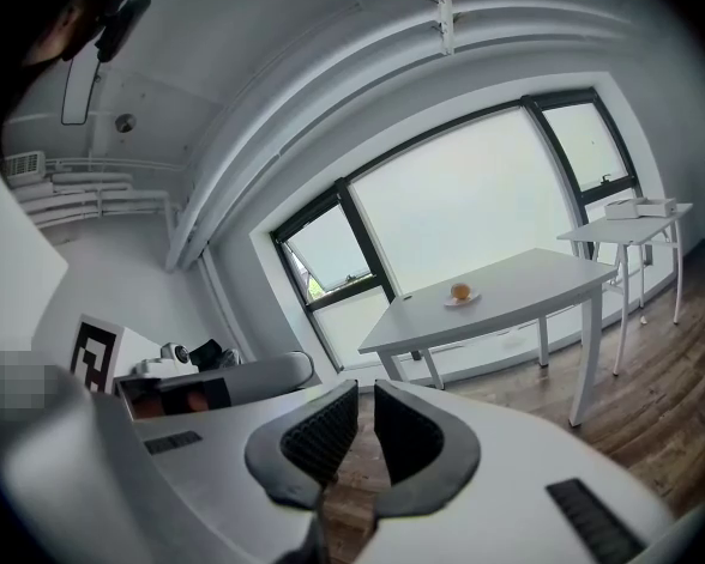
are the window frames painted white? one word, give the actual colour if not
Black
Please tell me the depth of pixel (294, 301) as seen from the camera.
1740mm.
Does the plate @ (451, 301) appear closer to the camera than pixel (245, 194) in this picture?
Yes.
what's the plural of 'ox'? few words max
It's 'oxen'
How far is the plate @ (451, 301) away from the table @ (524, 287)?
272mm.
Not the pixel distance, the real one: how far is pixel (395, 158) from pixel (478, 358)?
1643mm.
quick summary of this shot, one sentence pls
A wide-angle gripper view of a bright room with white tables by big windows, a wood-look floor and white pipes near the ceiling.
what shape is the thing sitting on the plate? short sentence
It's roundish, like a small ball.
